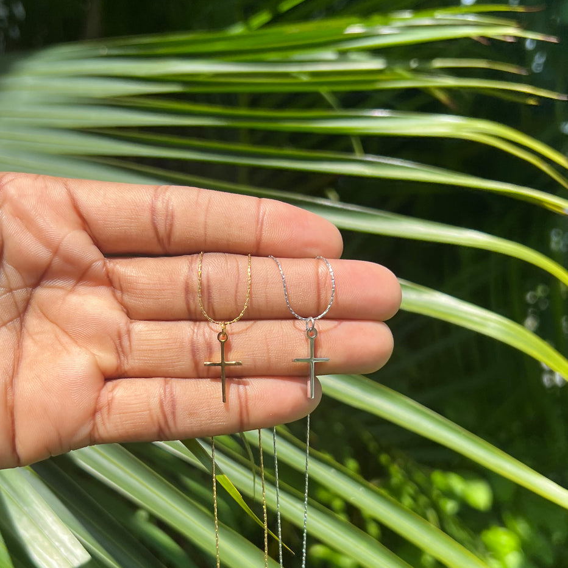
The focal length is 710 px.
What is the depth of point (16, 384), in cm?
19.5
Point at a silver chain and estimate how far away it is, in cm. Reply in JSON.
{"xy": [303, 551], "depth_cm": 20.3}
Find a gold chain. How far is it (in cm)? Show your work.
Position in the image: (201, 294)
Edges: (201, 250), (223, 330)
Apparent size = √((223 - 201)² + (330 - 250)²) = 83 px
Real size ≈ 2.4 cm
Distance from the camera = focal length × real size / apparent size = 710 × 2.4 / 83 = 20.5 cm
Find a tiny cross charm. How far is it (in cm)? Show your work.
Position in the image: (222, 361)
Edges: (222, 328), (223, 402)
Apparent size = √((223 - 222)² + (402 - 328)²) = 74 px
Real size ≈ 2.1 cm
Distance from the camera = focal length × real size / apparent size = 710 × 2.1 / 74 = 20.1 cm
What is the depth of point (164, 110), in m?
0.23
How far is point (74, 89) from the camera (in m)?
0.23
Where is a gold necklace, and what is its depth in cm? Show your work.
Position in the image: (223, 322)
Edges: (203, 253), (223, 401)
Apparent size = √((223 - 203)² + (401 - 253)²) = 149 px
Real size ≈ 4.1 cm
Distance from the camera = focal length × real size / apparent size = 710 × 4.1 / 149 = 19.5 cm
